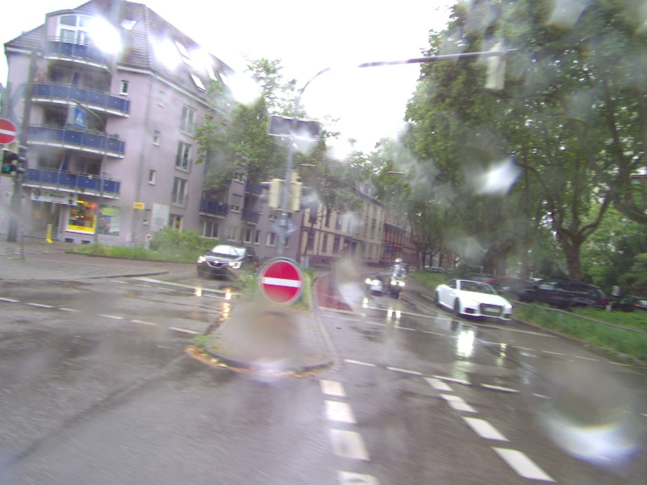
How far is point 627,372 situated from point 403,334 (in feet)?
15.3

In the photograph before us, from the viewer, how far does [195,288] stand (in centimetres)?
1200

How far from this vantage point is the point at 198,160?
107 feet

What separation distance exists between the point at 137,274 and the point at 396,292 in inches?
430

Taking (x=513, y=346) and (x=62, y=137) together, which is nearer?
(x=513, y=346)

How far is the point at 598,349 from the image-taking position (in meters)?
11.0

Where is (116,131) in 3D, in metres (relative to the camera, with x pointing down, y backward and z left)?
(-7.36, -27.61, 14.29)

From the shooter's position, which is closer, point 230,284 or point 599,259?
point 230,284

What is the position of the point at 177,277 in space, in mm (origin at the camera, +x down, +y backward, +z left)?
(1246, -14622, 5391)

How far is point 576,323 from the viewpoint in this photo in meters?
12.8

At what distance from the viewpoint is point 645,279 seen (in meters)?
40.7

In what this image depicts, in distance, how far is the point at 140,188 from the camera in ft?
91.6

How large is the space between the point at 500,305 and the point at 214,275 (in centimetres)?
1046

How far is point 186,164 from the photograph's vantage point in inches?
1242

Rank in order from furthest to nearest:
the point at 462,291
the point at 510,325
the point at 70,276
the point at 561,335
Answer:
the point at 462,291 > the point at 510,325 > the point at 561,335 > the point at 70,276

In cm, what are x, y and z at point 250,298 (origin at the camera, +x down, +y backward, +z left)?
(76, -561, 103)

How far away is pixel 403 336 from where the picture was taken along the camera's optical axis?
8929 millimetres

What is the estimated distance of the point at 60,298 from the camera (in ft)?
26.0

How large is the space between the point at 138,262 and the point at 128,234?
908 centimetres

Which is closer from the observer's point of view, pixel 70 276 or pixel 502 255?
pixel 70 276

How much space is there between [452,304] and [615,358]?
554cm

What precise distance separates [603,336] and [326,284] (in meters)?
9.65

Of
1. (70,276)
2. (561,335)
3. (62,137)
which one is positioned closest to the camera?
(62,137)
